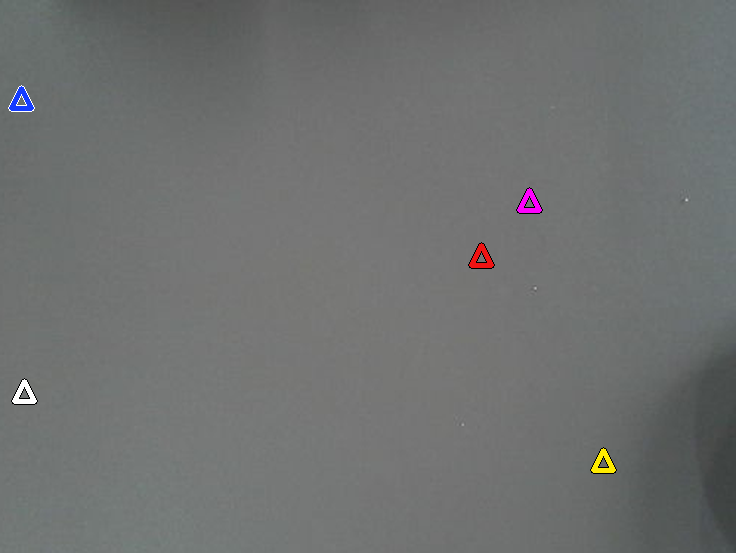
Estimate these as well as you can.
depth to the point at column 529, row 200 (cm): 37.9
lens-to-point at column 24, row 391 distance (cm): 38.5
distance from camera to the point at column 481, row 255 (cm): 38.0
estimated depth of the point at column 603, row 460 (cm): 37.7
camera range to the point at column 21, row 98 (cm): 38.6
